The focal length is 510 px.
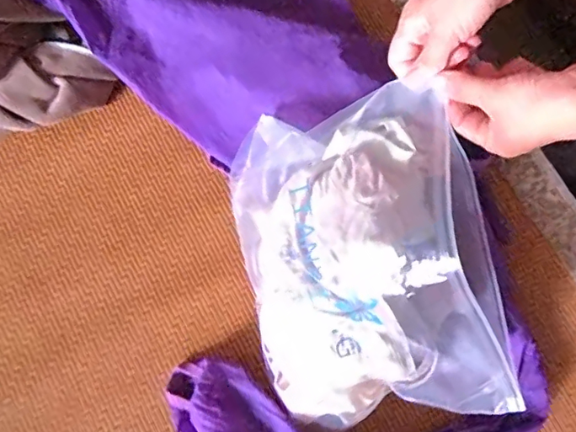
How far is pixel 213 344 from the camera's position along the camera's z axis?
0.49 metres

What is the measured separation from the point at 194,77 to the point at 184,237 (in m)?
0.16

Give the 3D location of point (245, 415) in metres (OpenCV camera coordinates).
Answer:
(-0.037, 0.177, 0.453)

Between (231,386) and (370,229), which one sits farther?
(231,386)

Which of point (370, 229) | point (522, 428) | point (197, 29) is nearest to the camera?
point (370, 229)

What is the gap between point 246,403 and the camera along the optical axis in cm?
45.9

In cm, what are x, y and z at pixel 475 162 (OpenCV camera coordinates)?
(18.1, -5.2, 48.7)

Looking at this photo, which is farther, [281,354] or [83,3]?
[83,3]

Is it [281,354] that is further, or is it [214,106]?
[214,106]

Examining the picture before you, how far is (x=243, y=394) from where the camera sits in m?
0.46

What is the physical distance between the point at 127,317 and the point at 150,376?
0.06 m

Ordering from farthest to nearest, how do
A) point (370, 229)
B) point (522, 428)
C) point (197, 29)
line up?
1. point (197, 29)
2. point (522, 428)
3. point (370, 229)

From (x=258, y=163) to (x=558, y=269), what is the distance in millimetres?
315

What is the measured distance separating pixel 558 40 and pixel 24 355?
81.8 centimetres

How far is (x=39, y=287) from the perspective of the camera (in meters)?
0.50

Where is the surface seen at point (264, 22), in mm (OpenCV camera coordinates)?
(-22, -188, 497)

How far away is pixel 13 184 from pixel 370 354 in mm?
398

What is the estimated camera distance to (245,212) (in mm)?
481

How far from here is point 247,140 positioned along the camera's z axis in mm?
481

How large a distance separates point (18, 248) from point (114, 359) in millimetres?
148

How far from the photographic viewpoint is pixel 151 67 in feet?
1.64

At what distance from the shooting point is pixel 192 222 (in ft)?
1.71

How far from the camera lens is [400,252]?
388 millimetres
